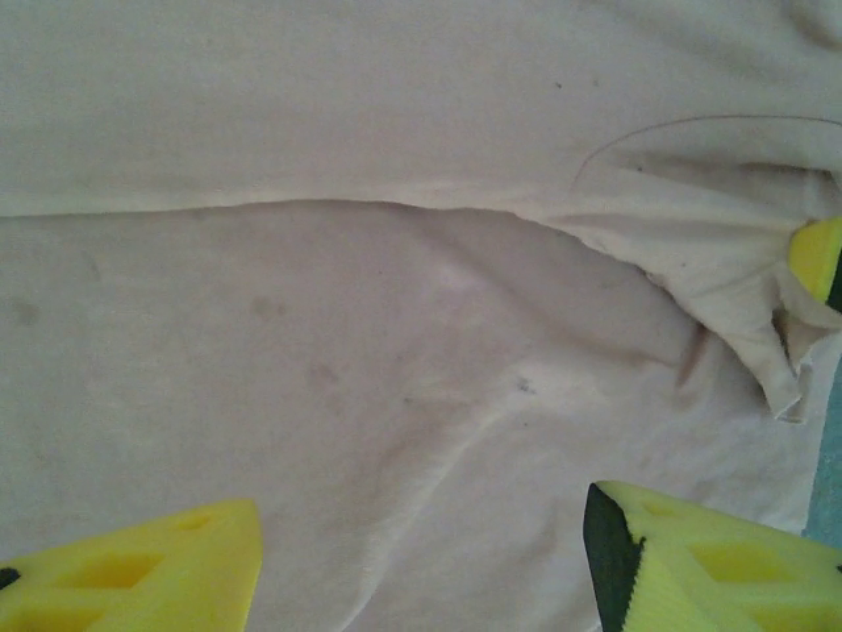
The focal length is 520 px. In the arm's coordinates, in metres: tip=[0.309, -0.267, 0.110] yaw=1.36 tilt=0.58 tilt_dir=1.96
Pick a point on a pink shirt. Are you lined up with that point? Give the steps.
Pink shirt: pixel (329, 369)
Where the gripper would land: (291, 389)
Offset right in the picture ≈ 0.013 m
Offset up in the picture ≈ 0.005 m
Picture right, in the arm's axes = (cos(yaw), sin(yaw)) = (cos(1.36), sin(1.36)) = (0.209, 0.978)
Picture up, in the arm's axes = (-sin(yaw), cos(yaw)) = (-0.978, 0.209)
Move = offset right × picture right + offset up × picture up = 0.013 × (0.209, 0.978) + 0.005 × (-0.978, 0.209) = (-0.002, 0.014) m
Goal = tip + move = (0.309, -0.267) + (-0.002, 0.014) = (0.307, -0.253) m
Length of the move = √((-0.002)² + 0.014²) = 0.014 m
Lined up (within 0.02 m)? 0.014 < 0.02, so yes
